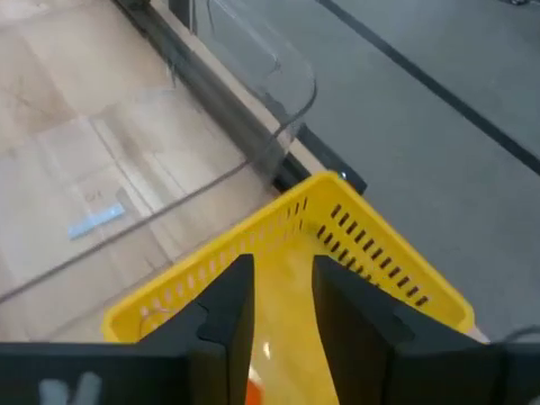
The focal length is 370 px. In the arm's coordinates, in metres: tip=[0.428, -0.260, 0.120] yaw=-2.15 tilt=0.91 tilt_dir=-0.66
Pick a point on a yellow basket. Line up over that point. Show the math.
Yellow basket: pixel (360, 243)
Where the gripper would land: (245, 347)
Gap right in the picture ≈ 0.066 m
Gap up in the picture ≈ 0.055 m
Picture right, in the arm's axes = (cos(yaw), sin(yaw)) = (cos(-2.15), sin(-2.15)) = (-0.547, -0.837)
Picture up, in the arm's axes = (-sin(yaw), cos(yaw)) = (0.837, -0.547)
Move = gap right * picture right + gap up * picture up = 0.066 * (-0.547, -0.837) + 0.055 * (0.837, -0.547) = (0.010, -0.085) m
Target = tip + move = (0.428, -0.260) + (0.010, -0.085) = (0.438, -0.345) m
Distance to move = sqrt(0.010^2 + (-0.085)^2) = 0.086 m
Already lined up (within 0.02 m)? 0.086 >= 0.02, so no
